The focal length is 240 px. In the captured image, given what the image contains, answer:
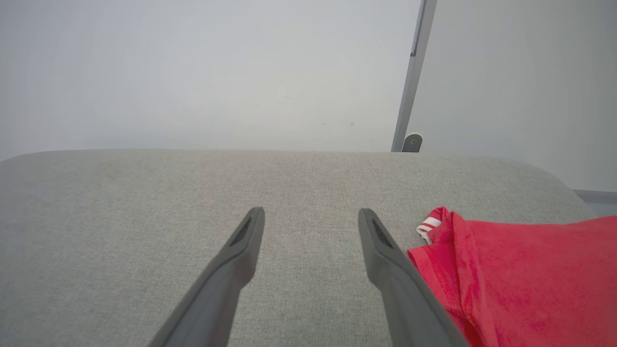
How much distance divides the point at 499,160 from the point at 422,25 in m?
0.287

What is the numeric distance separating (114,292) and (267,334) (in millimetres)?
156

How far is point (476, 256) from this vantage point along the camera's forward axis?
0.195 metres

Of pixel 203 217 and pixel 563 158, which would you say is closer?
pixel 203 217

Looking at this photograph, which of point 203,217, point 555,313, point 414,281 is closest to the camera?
point 414,281

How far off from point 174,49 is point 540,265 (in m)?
0.656

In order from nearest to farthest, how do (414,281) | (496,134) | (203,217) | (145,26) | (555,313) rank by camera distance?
(414,281) → (555,313) → (203,217) → (145,26) → (496,134)

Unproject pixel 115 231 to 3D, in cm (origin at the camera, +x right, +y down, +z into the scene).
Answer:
(-22.8, 6.9, 27.7)

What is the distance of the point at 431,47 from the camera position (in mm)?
509

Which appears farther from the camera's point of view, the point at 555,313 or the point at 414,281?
the point at 555,313

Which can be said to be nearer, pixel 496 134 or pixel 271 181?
pixel 271 181

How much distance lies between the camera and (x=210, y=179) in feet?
1.136

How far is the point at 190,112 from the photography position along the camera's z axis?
1.917 ft

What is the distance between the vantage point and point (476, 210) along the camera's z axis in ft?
0.930

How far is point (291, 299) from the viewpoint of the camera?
211 millimetres

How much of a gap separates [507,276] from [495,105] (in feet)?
1.827

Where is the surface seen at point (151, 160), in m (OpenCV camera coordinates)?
(-0.269, -0.022, 0.407)

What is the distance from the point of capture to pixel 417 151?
678mm

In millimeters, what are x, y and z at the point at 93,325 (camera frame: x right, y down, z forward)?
(-190, 135, 201)

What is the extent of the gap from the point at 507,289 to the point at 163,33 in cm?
65.3

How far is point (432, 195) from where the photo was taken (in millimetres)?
306

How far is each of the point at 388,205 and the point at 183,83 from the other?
51.7cm

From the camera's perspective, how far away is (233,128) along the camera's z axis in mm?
605
